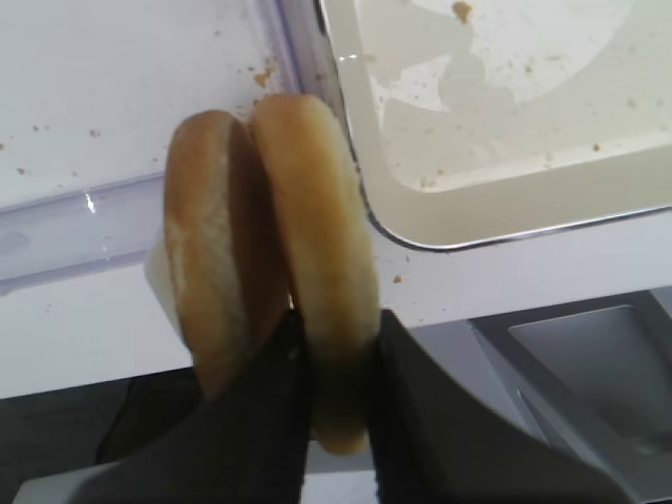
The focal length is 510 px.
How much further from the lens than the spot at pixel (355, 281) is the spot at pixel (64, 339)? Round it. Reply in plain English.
13 cm.
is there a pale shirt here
No
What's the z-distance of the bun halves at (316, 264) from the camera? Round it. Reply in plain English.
It's about 10 cm away.
